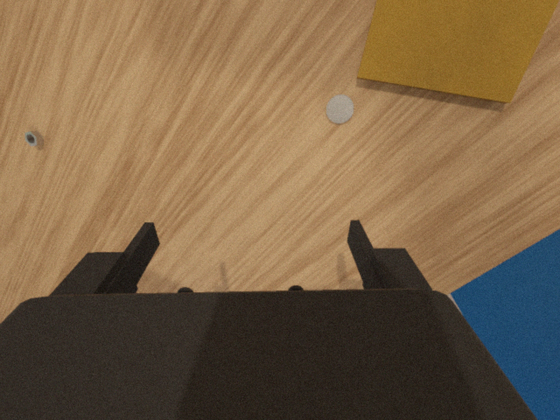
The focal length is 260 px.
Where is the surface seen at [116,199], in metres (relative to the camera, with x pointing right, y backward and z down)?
(-0.164, -0.265, -0.010)

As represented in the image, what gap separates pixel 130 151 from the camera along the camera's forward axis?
0.242 meters

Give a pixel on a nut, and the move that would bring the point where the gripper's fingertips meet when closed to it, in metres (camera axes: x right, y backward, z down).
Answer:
(34, 138), offset (-0.220, -0.113, -0.080)

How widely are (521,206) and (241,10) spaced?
24.3 centimetres

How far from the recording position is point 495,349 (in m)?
0.489

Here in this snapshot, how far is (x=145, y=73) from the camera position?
8.42 inches

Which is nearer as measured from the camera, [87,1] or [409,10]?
[409,10]

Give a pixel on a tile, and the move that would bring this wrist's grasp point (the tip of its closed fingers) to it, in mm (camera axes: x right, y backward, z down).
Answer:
(455, 45), offset (120, -21, -112)

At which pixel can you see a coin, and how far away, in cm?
[339,108], 19.1 cm

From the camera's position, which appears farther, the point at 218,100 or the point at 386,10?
the point at 218,100

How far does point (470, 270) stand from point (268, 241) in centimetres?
17.0

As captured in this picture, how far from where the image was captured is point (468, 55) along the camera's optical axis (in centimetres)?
16.0

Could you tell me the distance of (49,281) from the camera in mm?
333

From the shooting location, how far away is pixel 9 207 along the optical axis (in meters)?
0.302

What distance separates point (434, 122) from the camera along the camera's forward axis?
0.183 m

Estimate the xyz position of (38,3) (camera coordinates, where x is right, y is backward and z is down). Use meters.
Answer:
(-0.195, -0.213, -0.166)

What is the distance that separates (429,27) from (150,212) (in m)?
0.266

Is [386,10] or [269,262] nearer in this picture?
[386,10]

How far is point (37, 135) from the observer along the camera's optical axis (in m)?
0.253

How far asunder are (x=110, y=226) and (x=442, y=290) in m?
0.326
